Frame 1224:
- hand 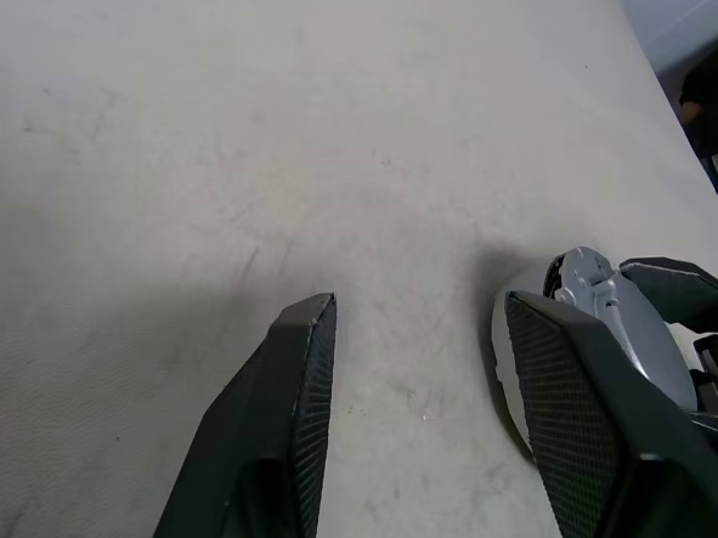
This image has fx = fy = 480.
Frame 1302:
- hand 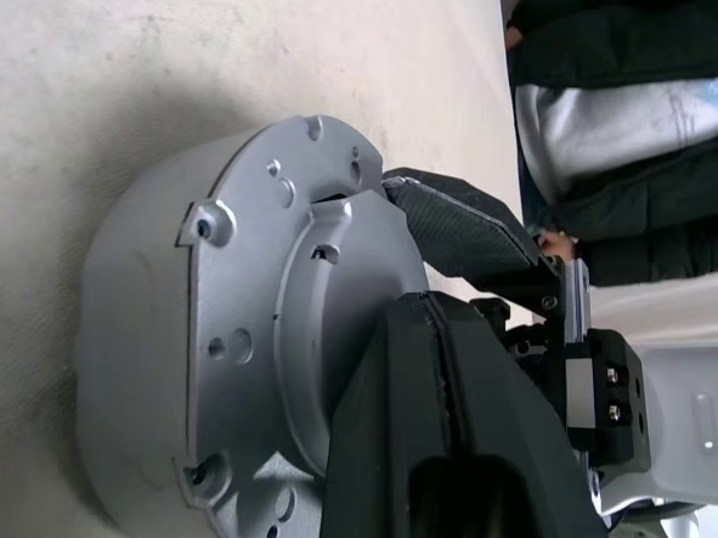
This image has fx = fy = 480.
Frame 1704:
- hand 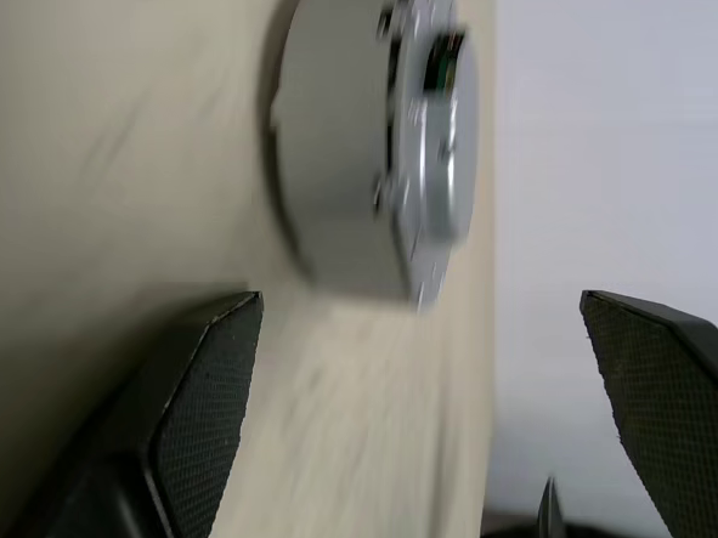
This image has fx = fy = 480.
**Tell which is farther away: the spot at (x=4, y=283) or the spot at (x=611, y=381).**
The spot at (x=611, y=381) is the farther one.

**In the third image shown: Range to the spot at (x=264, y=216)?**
Depth: 114 mm.

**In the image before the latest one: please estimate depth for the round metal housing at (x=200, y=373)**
Depth: 64 mm.

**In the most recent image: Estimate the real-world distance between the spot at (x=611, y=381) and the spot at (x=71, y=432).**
About 93 mm apart.

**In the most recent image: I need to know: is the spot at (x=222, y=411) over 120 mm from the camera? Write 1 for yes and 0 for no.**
0

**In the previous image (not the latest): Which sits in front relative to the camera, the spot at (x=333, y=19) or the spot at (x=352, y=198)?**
The spot at (x=352, y=198) is nearer the lens.

